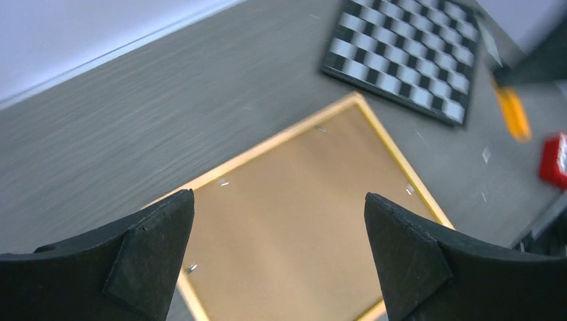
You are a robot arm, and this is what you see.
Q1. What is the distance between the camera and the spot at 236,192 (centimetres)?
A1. I'd estimate 47.9 centimetres.

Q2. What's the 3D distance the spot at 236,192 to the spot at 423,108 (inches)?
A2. 15.6 inches or so.

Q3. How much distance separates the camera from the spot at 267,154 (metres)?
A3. It's about 0.504 metres away.

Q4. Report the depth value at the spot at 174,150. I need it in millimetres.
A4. About 494 millimetres from the camera.

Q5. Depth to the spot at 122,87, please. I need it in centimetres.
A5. 51.2 centimetres or so.

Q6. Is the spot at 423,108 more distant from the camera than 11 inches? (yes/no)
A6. Yes.

